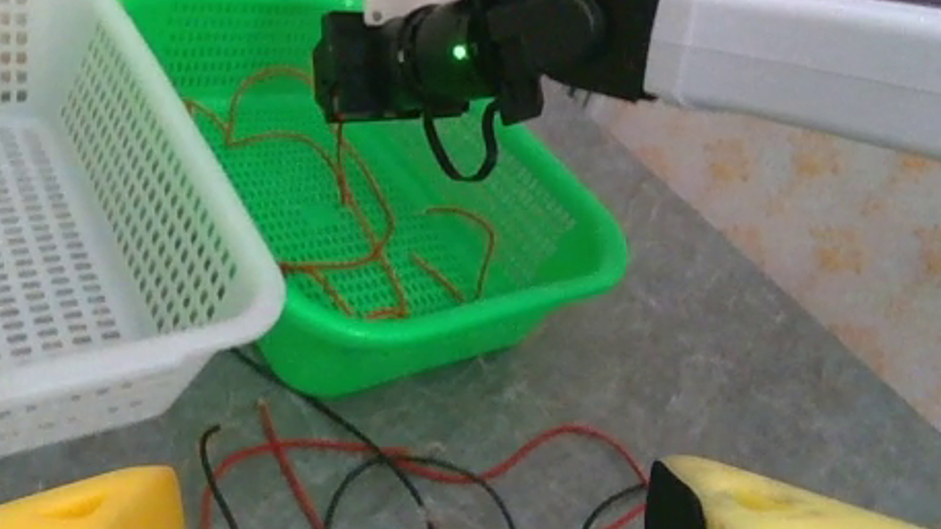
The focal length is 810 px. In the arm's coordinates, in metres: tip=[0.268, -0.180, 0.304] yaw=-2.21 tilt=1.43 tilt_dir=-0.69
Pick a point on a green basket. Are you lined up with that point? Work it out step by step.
Green basket: at (433, 334)
Spot straight below the gripper: below the picture
Offset right in the picture ~ 0.076 m
Offset up in the picture ~ 0.240 m
Picture right, in the arm's axes = (cos(yaw), sin(yaw)) = (cos(-2.21), sin(-2.21)) = (-0.597, -0.803)
Picture up, in the arm's axes = (-sin(yaw), cos(yaw)) = (0.803, -0.597)
Move = offset right * picture right + offset up * picture up = 0.076 * (-0.597, -0.803) + 0.240 * (0.803, -0.597) = (0.147, -0.204) m
Target = tip + move = (0.268, -0.180) + (0.147, -0.204) = (0.415, -0.384) m
Distance to move = sqrt(0.147**2 + (-0.204)**2) = 0.251 m
Lined up (within 0.02 m)? 0.251 >= 0.02, so no
